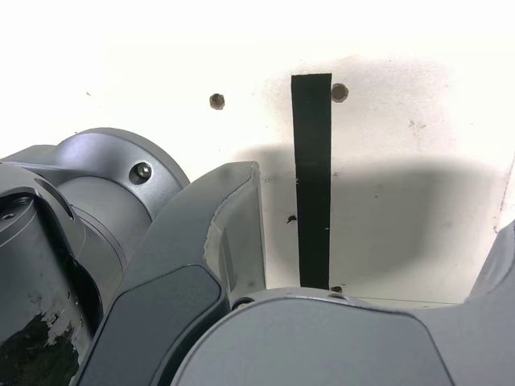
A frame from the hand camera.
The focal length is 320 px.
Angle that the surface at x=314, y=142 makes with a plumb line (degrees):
90
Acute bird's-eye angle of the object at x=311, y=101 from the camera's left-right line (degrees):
85
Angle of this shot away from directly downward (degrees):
30
